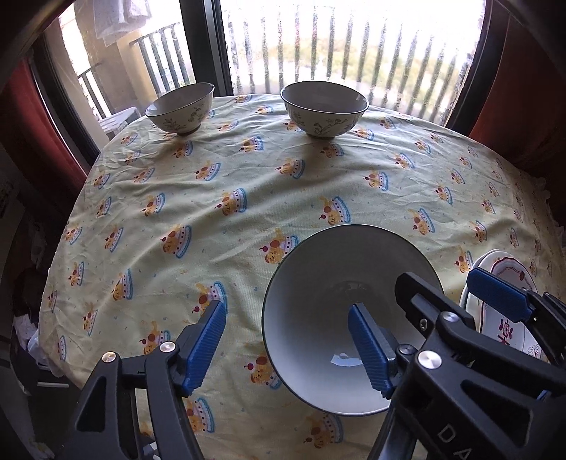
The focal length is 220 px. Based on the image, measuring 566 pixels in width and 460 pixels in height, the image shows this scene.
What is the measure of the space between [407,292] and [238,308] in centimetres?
14.7

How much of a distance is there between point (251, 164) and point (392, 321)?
0.812 ft

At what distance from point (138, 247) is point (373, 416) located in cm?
31.7

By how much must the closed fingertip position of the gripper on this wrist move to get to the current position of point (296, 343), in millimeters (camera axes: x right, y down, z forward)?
(8, 26, 0)

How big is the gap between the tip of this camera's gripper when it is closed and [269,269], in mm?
85

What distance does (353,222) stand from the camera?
237 mm

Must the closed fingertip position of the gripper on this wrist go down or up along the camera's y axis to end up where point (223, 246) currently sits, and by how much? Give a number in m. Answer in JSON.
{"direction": "up", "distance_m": 0.035}

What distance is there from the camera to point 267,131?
1.022ft

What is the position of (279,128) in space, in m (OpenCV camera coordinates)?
(-0.009, -0.193, 0.317)

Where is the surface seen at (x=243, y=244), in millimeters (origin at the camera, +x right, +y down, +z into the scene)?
(-43, -3, 223)

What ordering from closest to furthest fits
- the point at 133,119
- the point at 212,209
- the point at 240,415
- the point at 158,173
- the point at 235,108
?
1. the point at 240,415
2. the point at 212,209
3. the point at 158,173
4. the point at 235,108
5. the point at 133,119

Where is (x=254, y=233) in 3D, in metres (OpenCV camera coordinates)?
(-0.032, -0.015, 0.228)

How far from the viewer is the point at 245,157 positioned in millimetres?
284

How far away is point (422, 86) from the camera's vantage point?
51.31 inches

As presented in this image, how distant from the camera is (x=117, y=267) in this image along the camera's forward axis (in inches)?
8.36

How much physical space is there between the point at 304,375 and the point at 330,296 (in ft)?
0.205

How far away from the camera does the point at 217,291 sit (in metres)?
0.203

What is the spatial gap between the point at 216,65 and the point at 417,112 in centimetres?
208.8

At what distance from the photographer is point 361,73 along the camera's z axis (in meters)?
1.392

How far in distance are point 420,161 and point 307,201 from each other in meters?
0.220

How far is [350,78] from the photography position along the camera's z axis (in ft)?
4.786

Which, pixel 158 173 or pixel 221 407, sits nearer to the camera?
pixel 221 407

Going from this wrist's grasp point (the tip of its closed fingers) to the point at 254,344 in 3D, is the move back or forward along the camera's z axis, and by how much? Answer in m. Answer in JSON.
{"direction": "forward", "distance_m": 0.049}

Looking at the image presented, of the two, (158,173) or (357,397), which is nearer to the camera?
(357,397)

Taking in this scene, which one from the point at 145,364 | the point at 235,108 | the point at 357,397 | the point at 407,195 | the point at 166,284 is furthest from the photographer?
the point at 235,108

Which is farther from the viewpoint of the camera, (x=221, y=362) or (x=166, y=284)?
(x=166, y=284)

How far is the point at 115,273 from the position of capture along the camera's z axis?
20.9 centimetres
